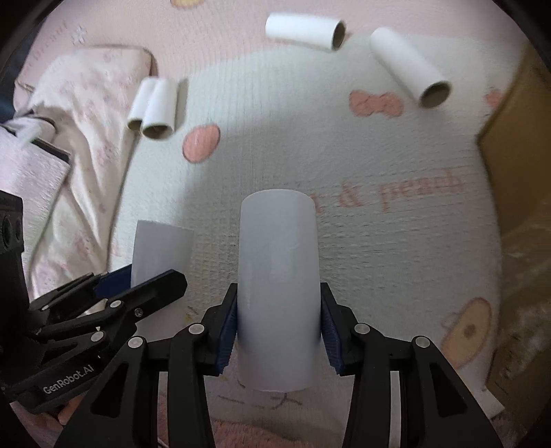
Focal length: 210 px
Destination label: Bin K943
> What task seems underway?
Picking up white cylinders
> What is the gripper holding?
A smooth white cylinder is between its black fingers.
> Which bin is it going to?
Bin K943
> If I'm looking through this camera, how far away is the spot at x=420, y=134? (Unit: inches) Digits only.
5.6
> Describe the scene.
Several white cylinders, some of them hollow tubes, are spread over a pale cloth printed with peach shapes and lettering. Black gripper fingers are around one in the foreground, and another black gripper is at the left. Patterned fabric lies along the left side and a brown object stands at the right edge.
